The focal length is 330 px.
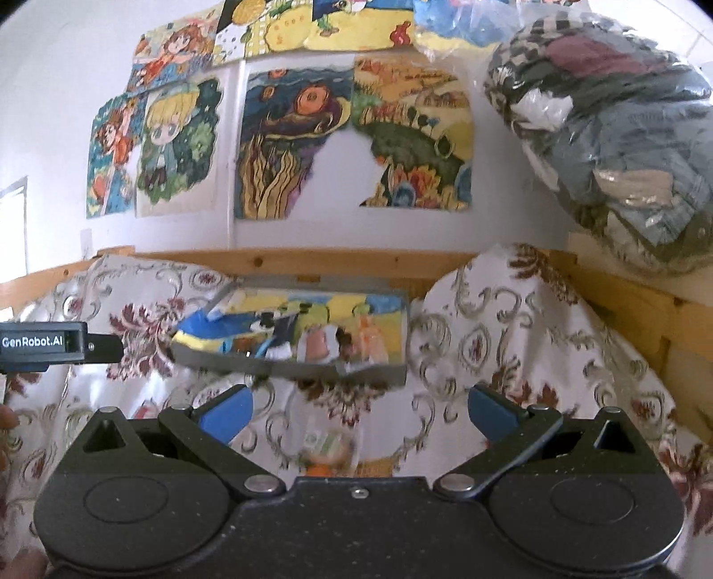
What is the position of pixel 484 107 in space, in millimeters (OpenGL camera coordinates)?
(278, 446, -612)

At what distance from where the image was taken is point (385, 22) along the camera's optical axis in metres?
0.565

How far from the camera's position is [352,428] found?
377 mm

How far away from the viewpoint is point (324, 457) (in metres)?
0.331

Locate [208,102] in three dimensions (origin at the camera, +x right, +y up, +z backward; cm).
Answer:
(-37.5, 50.3, -64.7)

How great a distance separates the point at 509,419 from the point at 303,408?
0.343 m

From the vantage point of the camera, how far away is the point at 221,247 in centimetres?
73.1

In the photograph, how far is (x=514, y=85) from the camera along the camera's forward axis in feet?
1.259

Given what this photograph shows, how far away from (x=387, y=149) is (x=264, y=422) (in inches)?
22.86

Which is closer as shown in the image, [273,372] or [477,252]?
[273,372]

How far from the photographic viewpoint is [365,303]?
2.051 feet

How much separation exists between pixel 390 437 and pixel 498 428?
0.293 m

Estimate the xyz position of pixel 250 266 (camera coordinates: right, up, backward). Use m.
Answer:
(-0.231, 0.085, -0.669)

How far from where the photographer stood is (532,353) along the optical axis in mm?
325

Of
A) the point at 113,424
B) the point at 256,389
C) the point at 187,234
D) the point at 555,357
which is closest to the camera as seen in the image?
the point at 113,424

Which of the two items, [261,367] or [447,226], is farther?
[447,226]

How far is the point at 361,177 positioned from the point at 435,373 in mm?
451

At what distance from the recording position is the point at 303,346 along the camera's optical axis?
47.6 centimetres

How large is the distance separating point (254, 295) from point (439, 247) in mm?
402

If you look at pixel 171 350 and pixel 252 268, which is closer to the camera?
pixel 171 350

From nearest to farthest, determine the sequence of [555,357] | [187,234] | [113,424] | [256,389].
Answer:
1. [113,424]
2. [555,357]
3. [256,389]
4. [187,234]

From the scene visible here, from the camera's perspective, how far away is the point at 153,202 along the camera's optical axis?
71.5 centimetres

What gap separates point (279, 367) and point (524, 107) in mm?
530
